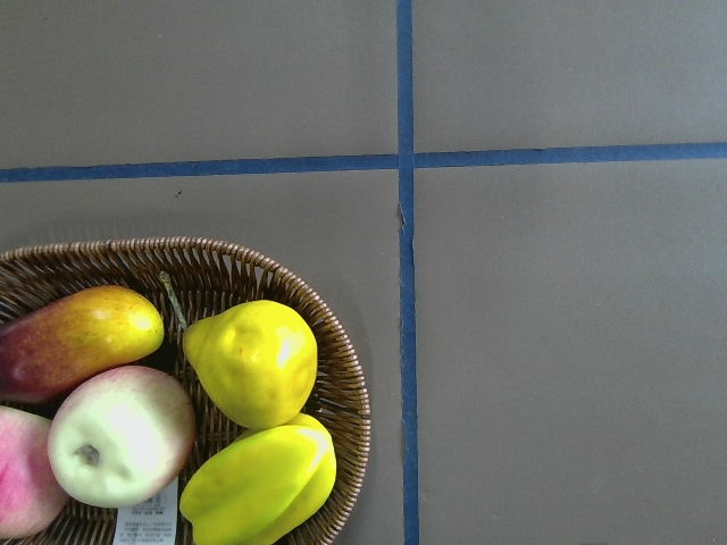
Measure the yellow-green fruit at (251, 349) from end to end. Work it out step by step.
Real span ≈ 7.2 cm
Edge pixels: (234, 307), (281, 423)
Apparent span = √((281 - 234)² + (423 - 307)²) = 125 px
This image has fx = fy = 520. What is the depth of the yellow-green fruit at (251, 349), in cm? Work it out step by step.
Depth = focal length · real span / apparent span = 520 · 7.2 / 125 = 30.0 cm
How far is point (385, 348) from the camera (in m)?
0.36
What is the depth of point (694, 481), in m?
0.35
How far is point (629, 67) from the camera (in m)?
0.34
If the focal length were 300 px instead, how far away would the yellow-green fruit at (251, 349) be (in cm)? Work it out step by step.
Depth = focal length · real span / apparent span = 300 · 7.2 / 125 = 17.3 cm
